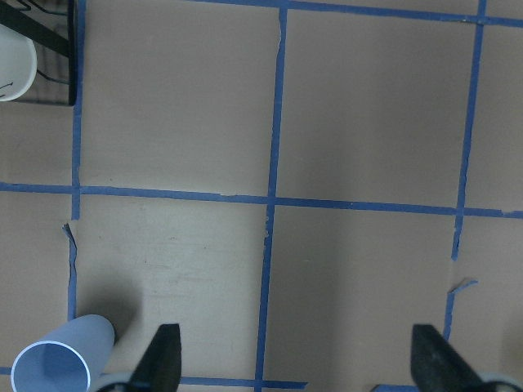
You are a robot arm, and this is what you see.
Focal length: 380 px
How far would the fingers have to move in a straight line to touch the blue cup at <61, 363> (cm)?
Estimated at 40.3 centimetres.
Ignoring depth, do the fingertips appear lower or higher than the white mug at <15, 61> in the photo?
In the photo, the fingertips appear lower than the white mug at <15, 61>.
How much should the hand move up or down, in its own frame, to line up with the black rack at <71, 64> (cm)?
Shift 18.1 centimetres up.
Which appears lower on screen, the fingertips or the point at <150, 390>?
In the frame, the point at <150, 390> appears lower than the fingertips.
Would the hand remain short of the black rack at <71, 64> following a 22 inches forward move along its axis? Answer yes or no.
No.
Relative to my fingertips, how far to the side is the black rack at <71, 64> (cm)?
About 24.4 centimetres left.
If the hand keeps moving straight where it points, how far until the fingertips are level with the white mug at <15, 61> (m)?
Approximately 0.222 metres.
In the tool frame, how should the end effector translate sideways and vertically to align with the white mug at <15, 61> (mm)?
It's 253 millimetres left and 165 millimetres up in the gripper's frame.
